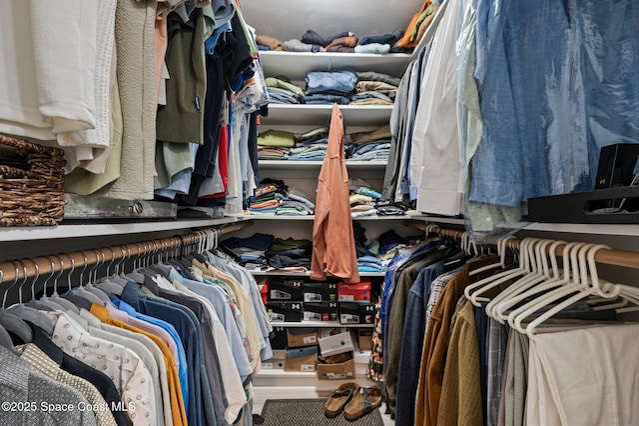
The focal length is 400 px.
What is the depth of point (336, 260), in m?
2.164
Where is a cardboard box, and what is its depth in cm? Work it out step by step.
Pixel: (336, 370)
Opposite edges: (318, 373), (354, 368)
Apparent size = sqrt((354 - 318)**2 + (373 - 368)**2) = 36 px
Real size ~ 20.9 cm
Depth = focal length * real size / apparent size = 400 * 20.9 / 36 = 232.2 cm
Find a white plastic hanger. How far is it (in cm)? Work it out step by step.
Pixel: (581, 292)
Opposite edges: (526, 333), (608, 247)
Apparent size = sqrt((608 - 526)**2 + (333 - 247)**2) = 119 px
Real size ~ 28.6 cm
Depth = focal length * real size / apparent size = 400 * 28.6 / 119 = 96.1 cm
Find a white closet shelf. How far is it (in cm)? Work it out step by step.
Pixel: (354, 218)
Opposite edges: (247, 216), (426, 218)
Apparent size = sqrt((426 - 247)**2 + (218 - 216)**2) = 179 px
Real size ~ 102.3 cm
Depth = focal length * real size / apparent size = 400 * 102.3 / 179 = 228.6 cm
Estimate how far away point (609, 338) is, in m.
0.914
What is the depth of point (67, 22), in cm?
78.8
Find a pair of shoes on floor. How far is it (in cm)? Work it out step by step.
Pixel: (352, 401)
Opposite edges: (324, 407), (380, 395)
Apparent size = sqrt((380 - 324)**2 + (407 - 395)**2) = 57 px
Real size ~ 29.8 cm
Depth = focal length * real size / apparent size = 400 * 29.8 / 57 = 209.1 cm
